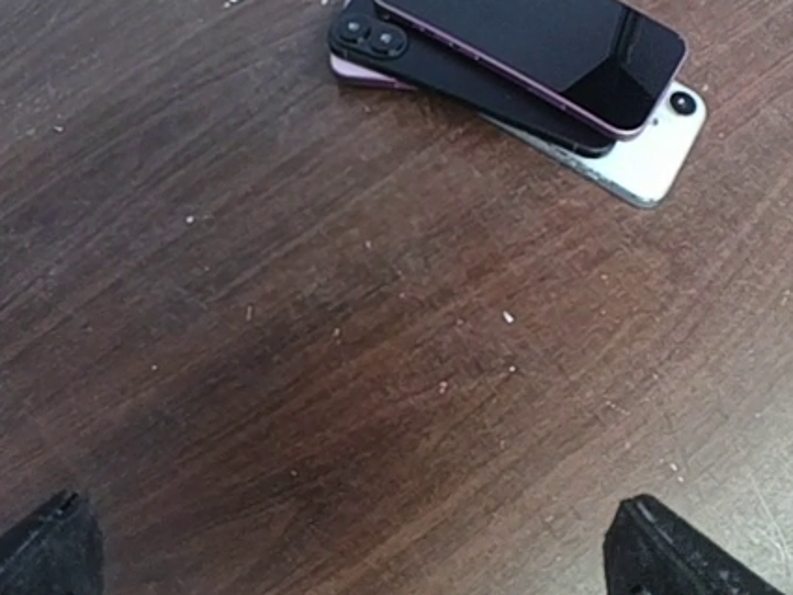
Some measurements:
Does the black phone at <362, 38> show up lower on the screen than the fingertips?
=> nope
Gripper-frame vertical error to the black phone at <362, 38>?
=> up by 4.3cm
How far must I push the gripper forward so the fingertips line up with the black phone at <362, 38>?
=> around 23.9cm
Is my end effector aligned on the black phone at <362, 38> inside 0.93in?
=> nope
